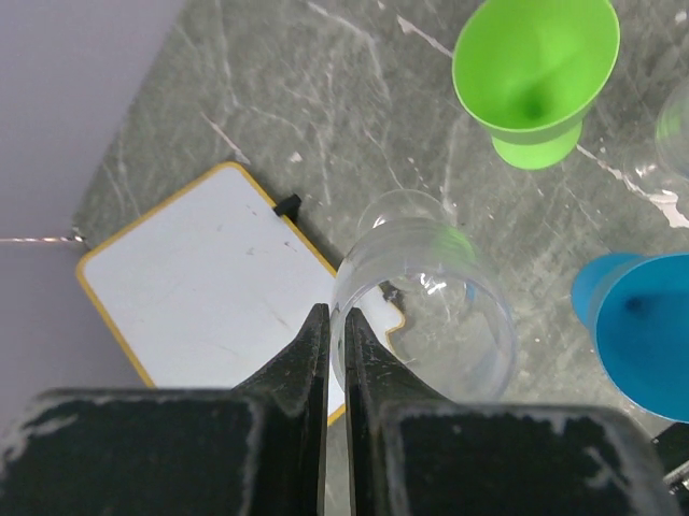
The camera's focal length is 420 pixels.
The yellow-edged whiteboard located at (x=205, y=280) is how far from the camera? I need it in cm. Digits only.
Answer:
43.9
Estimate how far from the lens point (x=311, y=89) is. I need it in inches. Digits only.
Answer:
18.5
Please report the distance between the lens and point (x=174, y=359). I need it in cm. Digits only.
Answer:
40.9
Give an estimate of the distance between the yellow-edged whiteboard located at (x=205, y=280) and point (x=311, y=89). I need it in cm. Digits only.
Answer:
24.0
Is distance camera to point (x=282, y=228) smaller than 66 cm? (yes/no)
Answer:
yes
